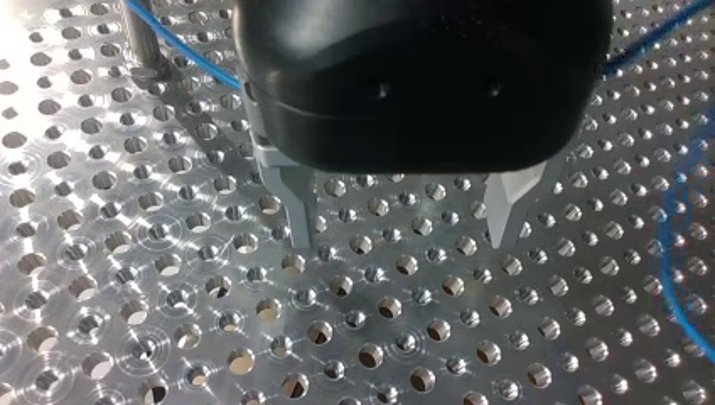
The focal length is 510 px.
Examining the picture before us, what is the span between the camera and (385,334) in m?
0.187

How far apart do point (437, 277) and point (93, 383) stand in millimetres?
125

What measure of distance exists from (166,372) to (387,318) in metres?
0.078

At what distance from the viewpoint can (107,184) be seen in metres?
0.199

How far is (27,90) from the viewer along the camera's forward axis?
214mm

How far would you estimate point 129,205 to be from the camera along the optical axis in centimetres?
19.6

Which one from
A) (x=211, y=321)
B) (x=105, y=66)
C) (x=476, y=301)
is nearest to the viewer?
(x=211, y=321)

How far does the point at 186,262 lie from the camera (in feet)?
0.618

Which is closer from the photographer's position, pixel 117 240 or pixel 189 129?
pixel 117 240

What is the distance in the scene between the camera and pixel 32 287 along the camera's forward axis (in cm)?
17.4

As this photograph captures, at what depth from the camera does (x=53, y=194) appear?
0.193 metres

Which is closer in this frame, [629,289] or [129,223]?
[129,223]

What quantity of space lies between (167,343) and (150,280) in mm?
24

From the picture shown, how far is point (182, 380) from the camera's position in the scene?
0.550 feet

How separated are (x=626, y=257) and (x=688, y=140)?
9.0 centimetres

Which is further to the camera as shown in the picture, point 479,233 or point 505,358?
point 479,233

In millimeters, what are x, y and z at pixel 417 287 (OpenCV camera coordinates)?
(21, 27, 199)

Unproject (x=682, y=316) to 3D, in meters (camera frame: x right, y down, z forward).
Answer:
(0.133, 0.041, 0.214)

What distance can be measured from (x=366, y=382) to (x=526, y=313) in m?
0.070

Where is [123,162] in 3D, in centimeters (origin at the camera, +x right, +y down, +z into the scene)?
(-9.5, -2.2, 20.5)

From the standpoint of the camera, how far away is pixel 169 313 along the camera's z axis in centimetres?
17.8

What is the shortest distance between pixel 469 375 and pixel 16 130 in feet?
0.653

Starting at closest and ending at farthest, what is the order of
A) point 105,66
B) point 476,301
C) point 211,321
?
1. point 211,321
2. point 476,301
3. point 105,66
